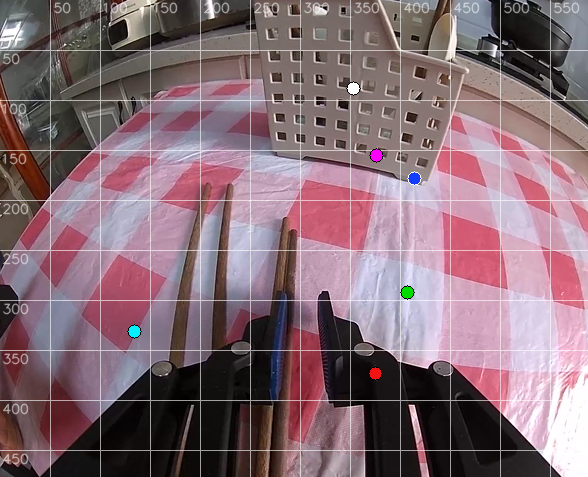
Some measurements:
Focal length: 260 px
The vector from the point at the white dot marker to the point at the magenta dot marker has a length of 6 cm.
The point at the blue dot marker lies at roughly 19 cm from the camera.
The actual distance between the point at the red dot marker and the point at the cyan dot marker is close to 14 cm.
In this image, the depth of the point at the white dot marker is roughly 15 cm.
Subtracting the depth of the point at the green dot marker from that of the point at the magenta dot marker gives 5 cm.
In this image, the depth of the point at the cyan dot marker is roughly 13 cm.
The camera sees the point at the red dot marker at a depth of 6 cm.
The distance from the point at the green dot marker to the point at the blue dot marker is 10 cm.
